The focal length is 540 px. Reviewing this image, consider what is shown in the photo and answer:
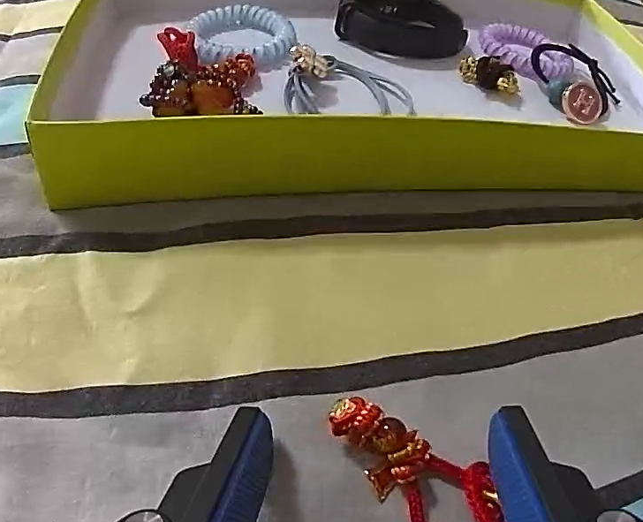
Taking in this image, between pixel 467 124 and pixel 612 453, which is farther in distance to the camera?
pixel 467 124

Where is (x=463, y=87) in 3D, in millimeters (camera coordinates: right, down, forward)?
(64, -81, 236)

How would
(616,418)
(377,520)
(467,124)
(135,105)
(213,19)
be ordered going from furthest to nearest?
(213,19) → (135,105) → (467,124) → (616,418) → (377,520)

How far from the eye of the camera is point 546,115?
23.2 cm

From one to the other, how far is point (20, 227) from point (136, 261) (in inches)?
1.74

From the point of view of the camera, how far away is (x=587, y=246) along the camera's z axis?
18.3cm

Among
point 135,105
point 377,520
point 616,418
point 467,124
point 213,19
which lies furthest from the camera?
point 213,19

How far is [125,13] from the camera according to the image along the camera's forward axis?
251mm

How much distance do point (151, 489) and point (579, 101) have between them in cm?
23.5

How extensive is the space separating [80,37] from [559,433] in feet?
0.749

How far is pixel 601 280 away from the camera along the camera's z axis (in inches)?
6.83

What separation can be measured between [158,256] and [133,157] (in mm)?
31

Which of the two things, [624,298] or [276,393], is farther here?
[624,298]

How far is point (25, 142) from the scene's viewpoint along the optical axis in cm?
18.4

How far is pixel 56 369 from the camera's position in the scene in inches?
5.12

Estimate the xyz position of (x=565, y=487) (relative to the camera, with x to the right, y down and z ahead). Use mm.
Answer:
(42, 40, 82)

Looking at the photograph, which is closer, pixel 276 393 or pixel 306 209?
pixel 276 393

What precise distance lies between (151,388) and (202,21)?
0.602ft

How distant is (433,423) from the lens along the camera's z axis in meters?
0.134

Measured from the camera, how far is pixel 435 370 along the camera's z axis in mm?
144

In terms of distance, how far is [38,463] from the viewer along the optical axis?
0.372ft

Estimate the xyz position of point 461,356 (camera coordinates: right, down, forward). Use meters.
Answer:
(0.039, 0.027, 0.148)

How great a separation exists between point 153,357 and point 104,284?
0.029 m
